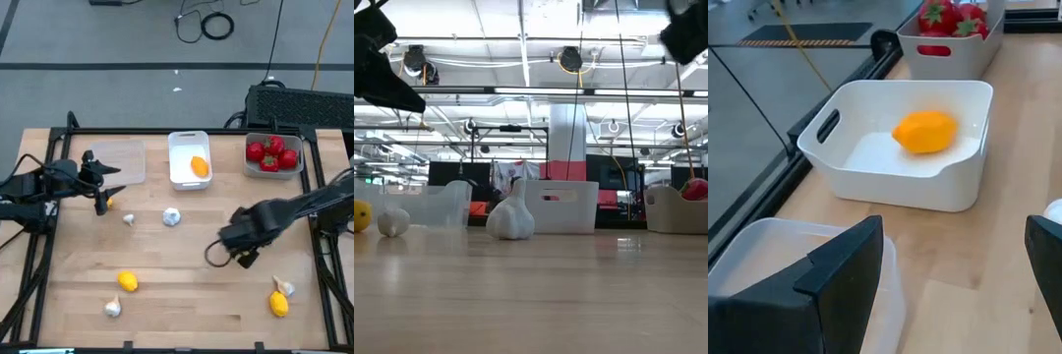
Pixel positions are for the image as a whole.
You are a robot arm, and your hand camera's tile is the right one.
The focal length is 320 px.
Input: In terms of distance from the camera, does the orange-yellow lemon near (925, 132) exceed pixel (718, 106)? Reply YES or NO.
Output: NO
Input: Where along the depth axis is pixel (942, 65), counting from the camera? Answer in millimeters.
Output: 492 millimeters
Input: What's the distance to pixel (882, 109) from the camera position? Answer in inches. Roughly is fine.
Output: 17 inches
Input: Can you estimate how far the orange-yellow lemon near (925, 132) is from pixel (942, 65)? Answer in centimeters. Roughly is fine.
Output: 17 centimeters
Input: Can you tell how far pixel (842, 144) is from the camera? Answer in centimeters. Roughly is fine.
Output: 43 centimeters
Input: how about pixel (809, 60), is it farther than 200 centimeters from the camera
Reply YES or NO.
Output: YES
